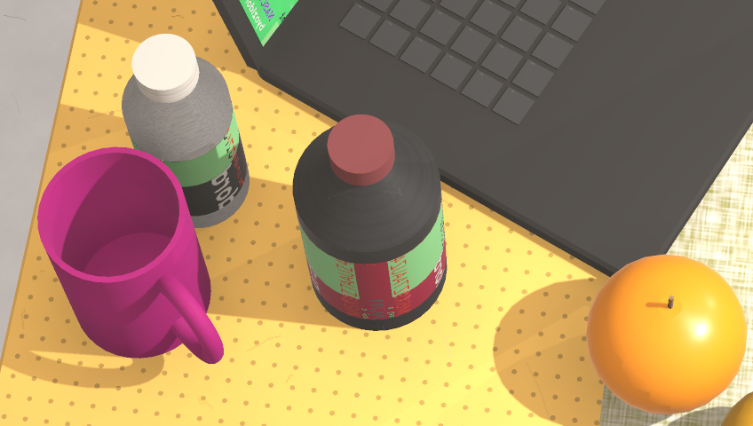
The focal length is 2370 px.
Query: To pick up the bottle seen at (187, 126), how wide is it across?
Result: 5.1 cm
Query: Width across the mug, please.
Result: 6.8 cm
Query: How much distance lies between the mug seen at (122, 235) and the bottle seen at (187, 126), point to point?
Result: 10.7 cm
